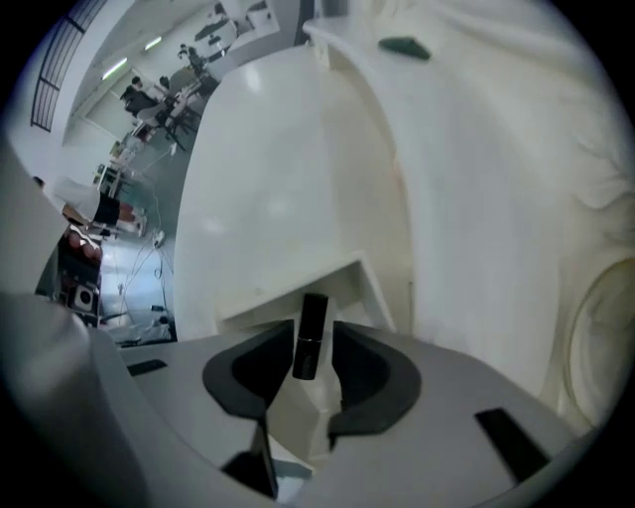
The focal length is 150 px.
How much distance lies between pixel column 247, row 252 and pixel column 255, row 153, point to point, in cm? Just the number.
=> 14.5
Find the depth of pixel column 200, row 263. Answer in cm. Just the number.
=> 17.0
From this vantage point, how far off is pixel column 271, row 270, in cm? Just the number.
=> 15.5
